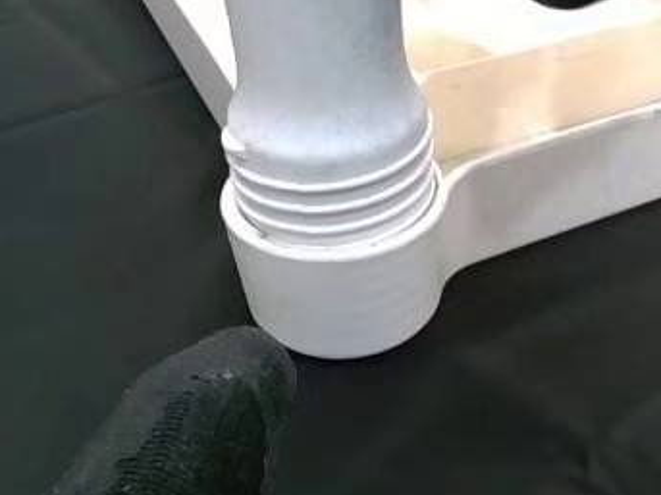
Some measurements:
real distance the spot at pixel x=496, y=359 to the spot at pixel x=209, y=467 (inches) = 6
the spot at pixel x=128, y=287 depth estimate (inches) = 10
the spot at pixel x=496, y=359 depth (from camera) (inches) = 9
